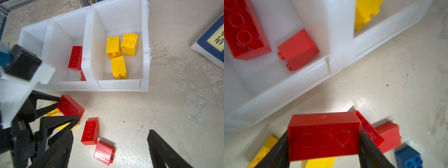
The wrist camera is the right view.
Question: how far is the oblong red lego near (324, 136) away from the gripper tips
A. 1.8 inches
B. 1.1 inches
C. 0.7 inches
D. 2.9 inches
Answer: C

